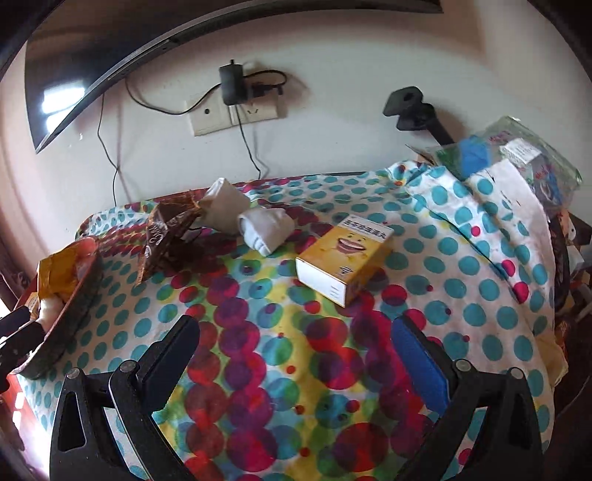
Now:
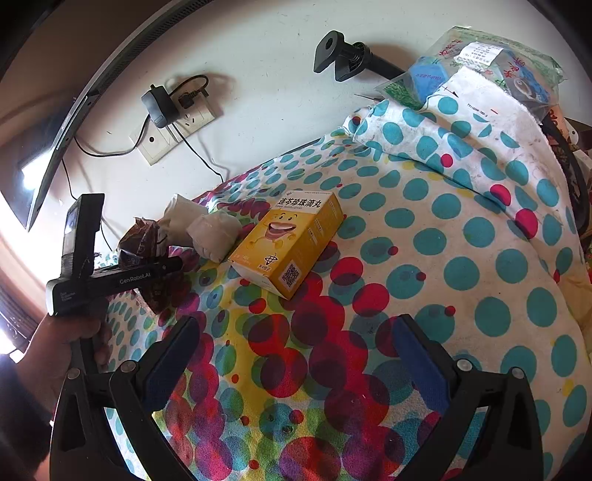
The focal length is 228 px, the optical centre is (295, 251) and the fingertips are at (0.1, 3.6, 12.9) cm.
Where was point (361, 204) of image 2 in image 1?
[404, 244]
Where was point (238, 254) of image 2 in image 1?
[308, 256]
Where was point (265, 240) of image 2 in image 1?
[337, 252]
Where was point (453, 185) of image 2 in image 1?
[475, 251]
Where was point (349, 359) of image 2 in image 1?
[397, 362]
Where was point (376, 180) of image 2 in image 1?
[416, 228]
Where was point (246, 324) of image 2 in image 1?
[303, 321]
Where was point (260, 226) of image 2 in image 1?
[329, 238]
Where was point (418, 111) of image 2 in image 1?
[461, 183]
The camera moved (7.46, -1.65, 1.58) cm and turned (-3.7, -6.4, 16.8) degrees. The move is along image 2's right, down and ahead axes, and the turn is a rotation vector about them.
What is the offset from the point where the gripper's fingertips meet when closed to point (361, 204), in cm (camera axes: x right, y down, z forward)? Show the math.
Same point in image 1: (404, 244)
Lens distortion: too large to triangulate
Depth by eye ≈ 19.5 cm
Right of the camera ≈ 5.9 cm
Down from the camera ≈ -4.2 cm
Offset = (right, down, depth) - fingertips = (5.9, -4.2, 19.5) - (0.1, 3.6, 12.9) = (5.8, -7.8, 6.6) cm
Between the fingers? no
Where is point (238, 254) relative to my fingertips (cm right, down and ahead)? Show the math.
Same point in image 1: (308, 256)
Lens distortion: small
Without the rotation = (308, 256) rotated by (3.7, 6.4, -16.8) degrees = (332, 234)
Disparity in x = 332 - 238 = 94 px
Pixels from centre = 332 - 295 = 37 px
Depth = (focal length * move right - pixels from centre * move ahead) / disparity = (228 * 7.46 - 37 * 1.58) / 94 = (1700.88 - 58.46) / 94 = 1642.42 / 94 = 17.5 cm
Right of the camera ≈ -4.5 cm
Down from the camera ≈ 0.2 cm
Offset = (right, down, depth) - fingertips = (-4.5, 0.2, 17.5) - (0.1, 3.6, 12.9) = (-4.6, -3.4, 4.6) cm
Between the fingers? no
